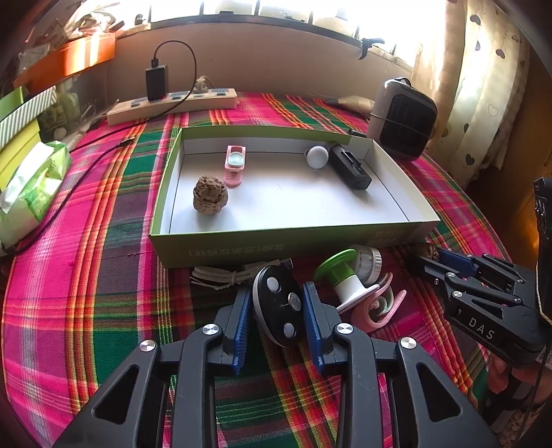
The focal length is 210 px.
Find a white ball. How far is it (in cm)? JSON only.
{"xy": [317, 157], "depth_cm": 21.6}
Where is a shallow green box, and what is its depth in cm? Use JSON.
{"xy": [276, 241], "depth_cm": 12.7}
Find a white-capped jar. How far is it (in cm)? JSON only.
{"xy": [367, 260], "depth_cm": 12.9}
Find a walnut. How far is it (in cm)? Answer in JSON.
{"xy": [209, 195], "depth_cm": 14.3}
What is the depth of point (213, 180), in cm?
14.6
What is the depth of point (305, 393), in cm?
9.4
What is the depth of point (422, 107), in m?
0.230
